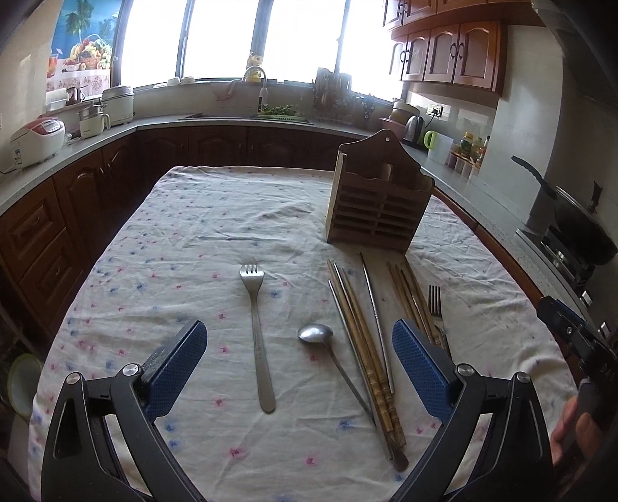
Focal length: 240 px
> Depth of the surface at x=366, y=358 from the viewer?
8.3 inches
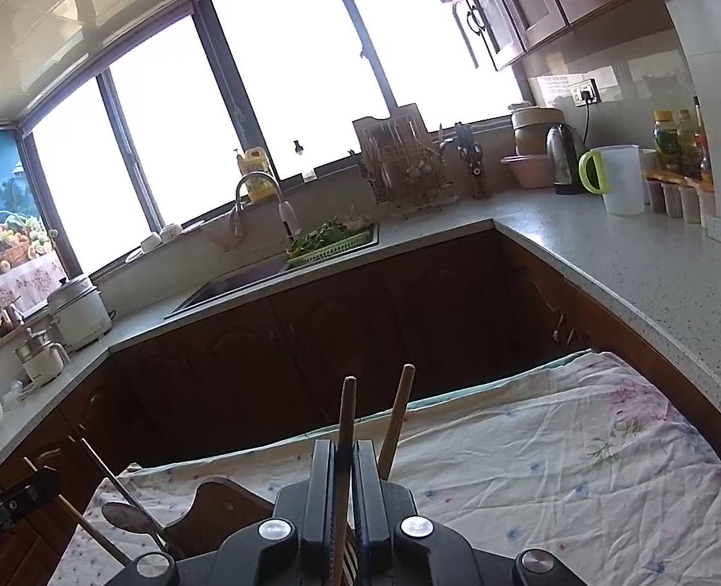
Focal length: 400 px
> Depth of the surface at x=202, y=313 from the viewer?
48.6 inches
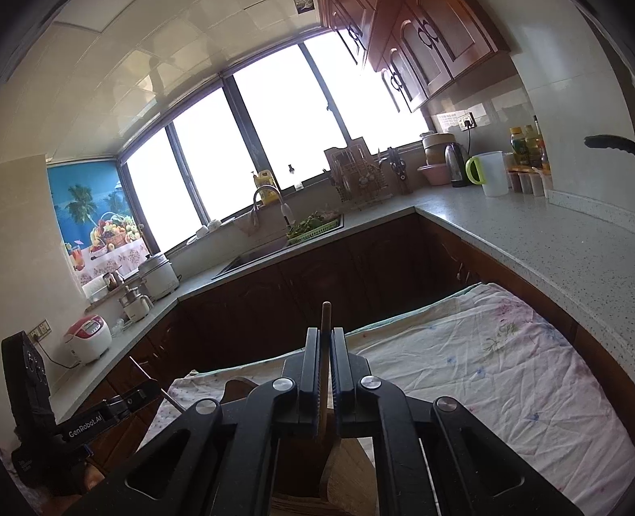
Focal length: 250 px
> Depth of the surface at x=268, y=352 from the viewer?
55.4 inches
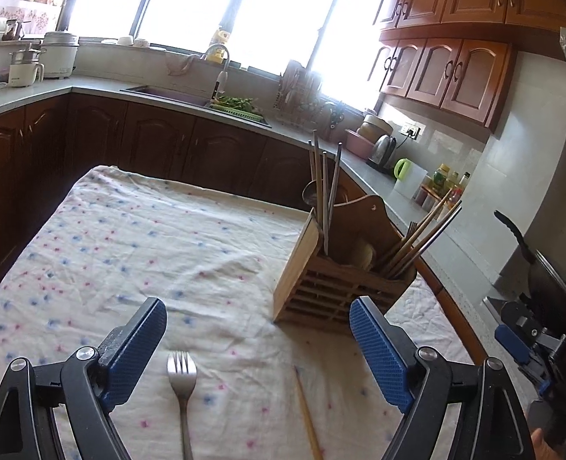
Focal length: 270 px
> Depth of the surface at x=458, y=346 from the viewer?
16.7 inches
